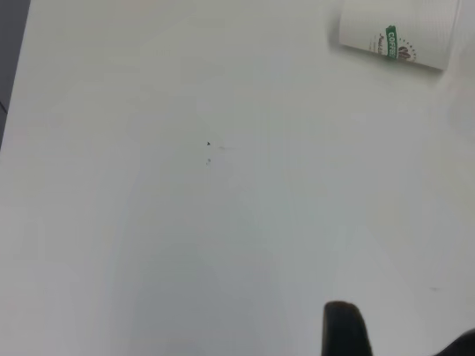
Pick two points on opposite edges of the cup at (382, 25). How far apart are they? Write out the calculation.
Real size ≈ 11.8 cm
Opposite edges: (340, 19), (451, 35)
Apparent size = √((451 − 340)² + (35 − 19)²) = 112 px
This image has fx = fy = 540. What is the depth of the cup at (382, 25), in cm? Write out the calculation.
Depth = focal length × real size ÷ apparent size = 540 × 11.8 ÷ 112 = 56.9 cm
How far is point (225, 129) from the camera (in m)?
0.588
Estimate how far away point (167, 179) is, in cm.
56.1
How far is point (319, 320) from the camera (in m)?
0.491
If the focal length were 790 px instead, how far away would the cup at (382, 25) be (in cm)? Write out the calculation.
Depth = focal length × real size ÷ apparent size = 790 × 11.8 ÷ 112 = 83.2 cm
